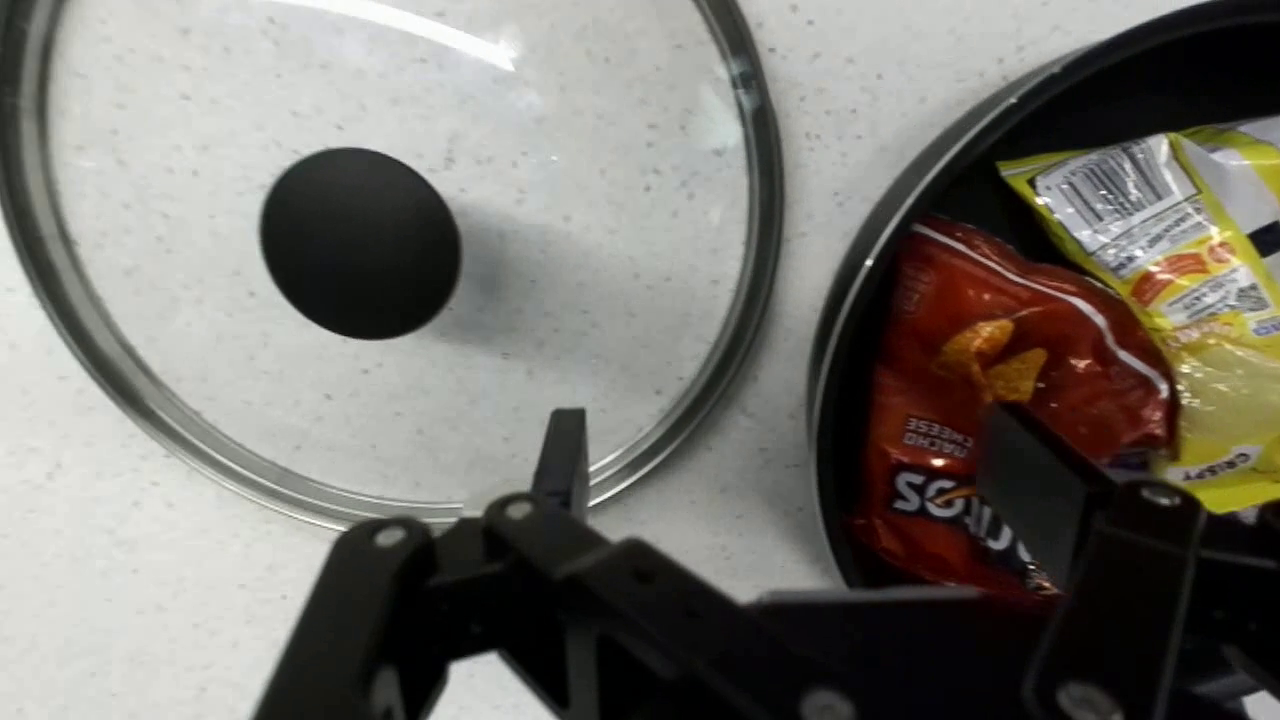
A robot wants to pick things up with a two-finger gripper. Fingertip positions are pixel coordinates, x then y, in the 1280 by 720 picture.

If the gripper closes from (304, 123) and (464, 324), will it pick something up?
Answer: Yes

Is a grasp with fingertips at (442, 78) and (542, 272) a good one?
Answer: No

